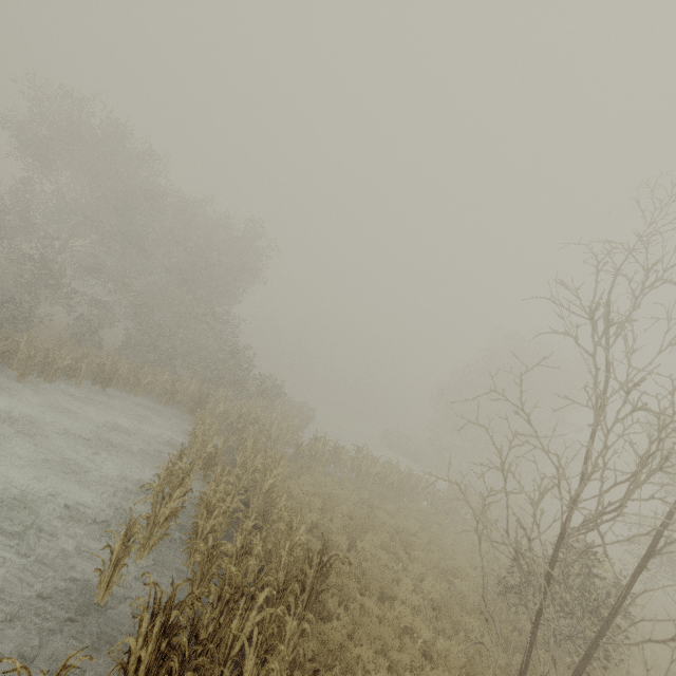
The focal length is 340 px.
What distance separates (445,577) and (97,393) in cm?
1741

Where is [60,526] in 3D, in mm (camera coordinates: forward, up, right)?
(7152, -3990, -5867)

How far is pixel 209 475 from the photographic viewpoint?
1175cm

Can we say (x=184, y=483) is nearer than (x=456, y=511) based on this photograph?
Yes

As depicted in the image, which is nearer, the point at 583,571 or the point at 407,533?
the point at 583,571

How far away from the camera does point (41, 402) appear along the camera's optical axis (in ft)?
43.0

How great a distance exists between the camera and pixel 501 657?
741 centimetres

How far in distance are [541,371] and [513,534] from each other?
973 inches

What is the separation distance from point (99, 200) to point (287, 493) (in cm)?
2746

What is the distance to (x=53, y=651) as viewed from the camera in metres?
4.73

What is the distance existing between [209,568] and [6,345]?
14854mm

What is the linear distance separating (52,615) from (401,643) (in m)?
6.26

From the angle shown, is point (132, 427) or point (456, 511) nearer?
point (132, 427)

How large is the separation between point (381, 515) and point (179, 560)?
853cm

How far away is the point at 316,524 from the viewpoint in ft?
37.9

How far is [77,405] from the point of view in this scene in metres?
14.4

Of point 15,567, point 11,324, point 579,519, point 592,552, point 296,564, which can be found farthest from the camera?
point 579,519

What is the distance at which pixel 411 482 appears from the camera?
60.7 feet

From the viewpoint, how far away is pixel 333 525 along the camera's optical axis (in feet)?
37.5

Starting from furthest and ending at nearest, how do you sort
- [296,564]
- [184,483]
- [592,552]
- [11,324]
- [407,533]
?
[11,324] > [407,533] > [592,552] > [184,483] > [296,564]

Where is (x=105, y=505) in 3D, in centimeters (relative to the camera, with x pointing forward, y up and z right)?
(841, -417, -580)
